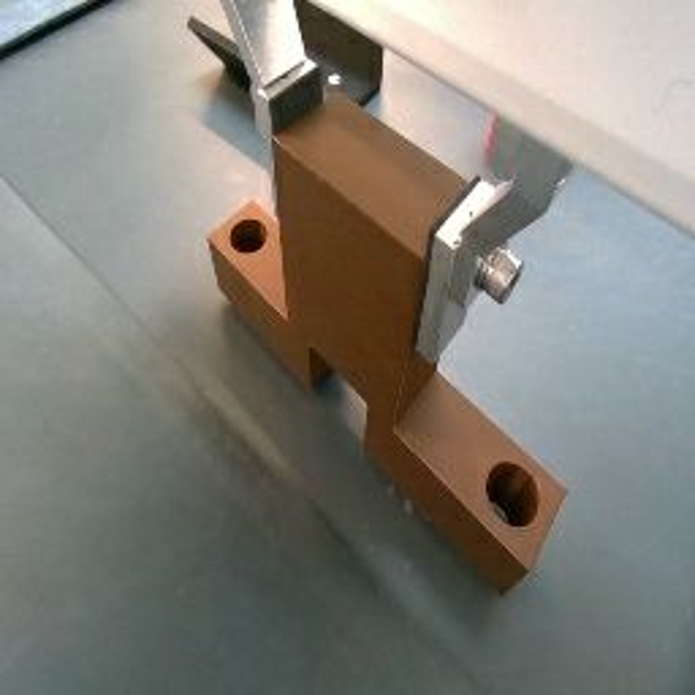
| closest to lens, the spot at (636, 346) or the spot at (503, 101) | spot at (503, 101) |
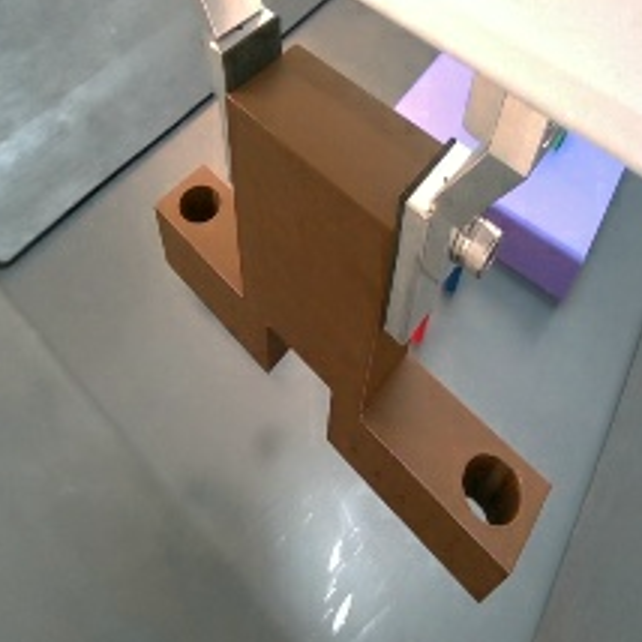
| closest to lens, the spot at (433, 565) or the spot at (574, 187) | spot at (433, 565) |
